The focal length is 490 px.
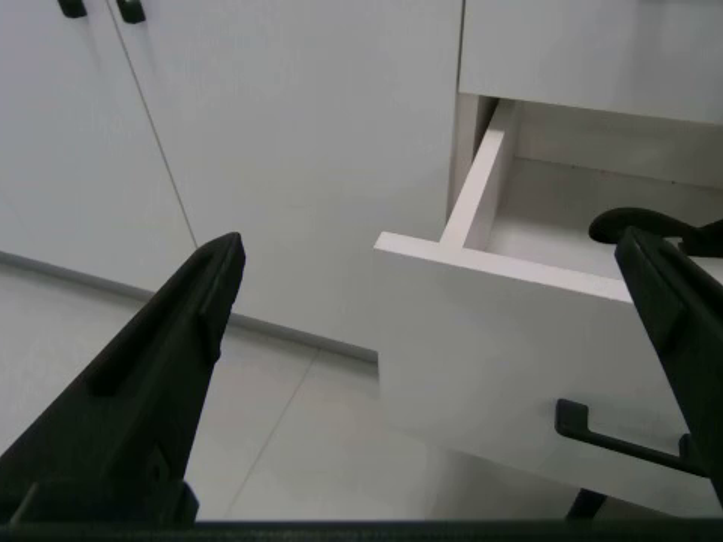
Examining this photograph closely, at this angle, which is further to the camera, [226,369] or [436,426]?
[226,369]

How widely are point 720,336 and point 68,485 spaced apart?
0.108 meters

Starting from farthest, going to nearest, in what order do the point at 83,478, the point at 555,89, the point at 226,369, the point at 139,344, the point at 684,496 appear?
1. the point at 226,369
2. the point at 555,89
3. the point at 684,496
4. the point at 139,344
5. the point at 83,478

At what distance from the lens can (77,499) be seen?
0.220 feet

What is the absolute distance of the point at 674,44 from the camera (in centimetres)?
36.4

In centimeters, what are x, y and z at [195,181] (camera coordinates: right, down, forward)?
(-20.8, -11.3, 63.9)

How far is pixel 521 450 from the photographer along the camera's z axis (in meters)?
0.371

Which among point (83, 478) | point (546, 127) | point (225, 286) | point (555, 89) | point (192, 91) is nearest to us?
point (83, 478)

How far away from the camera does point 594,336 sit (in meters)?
0.278

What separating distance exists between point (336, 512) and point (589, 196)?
523 mm

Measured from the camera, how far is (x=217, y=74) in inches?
20.85

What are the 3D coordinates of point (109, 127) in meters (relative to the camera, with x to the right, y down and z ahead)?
(-0.311, -0.178, 0.635)

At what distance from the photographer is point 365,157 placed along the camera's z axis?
52.7cm

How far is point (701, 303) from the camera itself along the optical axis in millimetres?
96

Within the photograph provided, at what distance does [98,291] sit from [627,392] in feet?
3.030

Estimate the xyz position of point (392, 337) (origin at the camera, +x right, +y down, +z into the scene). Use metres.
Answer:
(0.022, 0.047, 0.343)

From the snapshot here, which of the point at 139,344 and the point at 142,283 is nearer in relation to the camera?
the point at 139,344

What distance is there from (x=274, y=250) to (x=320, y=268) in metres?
0.066

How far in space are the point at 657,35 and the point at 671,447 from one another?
30.6 cm

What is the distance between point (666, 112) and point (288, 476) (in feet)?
2.040

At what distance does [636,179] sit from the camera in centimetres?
61.0

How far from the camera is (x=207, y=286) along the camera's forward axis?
0.358 feet

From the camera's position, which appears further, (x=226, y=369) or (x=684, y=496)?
(x=226, y=369)
